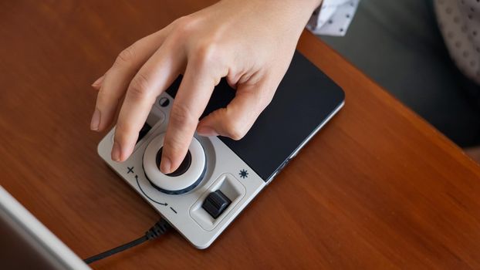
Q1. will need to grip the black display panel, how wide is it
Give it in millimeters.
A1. 95 mm

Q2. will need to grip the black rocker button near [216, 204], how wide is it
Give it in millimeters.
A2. 16 mm

